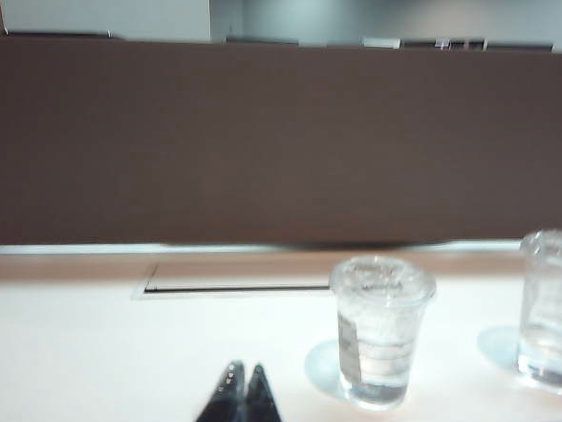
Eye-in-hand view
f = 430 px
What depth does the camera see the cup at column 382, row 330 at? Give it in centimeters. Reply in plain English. The camera is separated from the cup at column 382, row 330 by 38.2 cm.
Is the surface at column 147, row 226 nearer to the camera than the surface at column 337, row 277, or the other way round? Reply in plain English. Of the surface at column 337, row 277 and the surface at column 147, row 226, the lower depth value goes to the surface at column 337, row 277.
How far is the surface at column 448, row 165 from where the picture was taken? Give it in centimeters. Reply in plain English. In camera coordinates, the surface at column 448, row 165 has a depth of 71.5 cm.
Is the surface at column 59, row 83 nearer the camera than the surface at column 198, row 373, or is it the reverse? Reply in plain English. Of the surface at column 59, row 83 and the surface at column 198, row 373, the lower depth value goes to the surface at column 198, row 373.
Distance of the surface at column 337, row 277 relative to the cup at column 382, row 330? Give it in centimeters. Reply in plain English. The segment joining the cup at column 382, row 330 and the surface at column 337, row 277 has a length of 6.0 cm.
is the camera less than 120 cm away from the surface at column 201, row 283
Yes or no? yes
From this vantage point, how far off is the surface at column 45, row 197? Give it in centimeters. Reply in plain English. Along the camera's viewing axis, the surface at column 45, row 197 is 70.2 cm out.
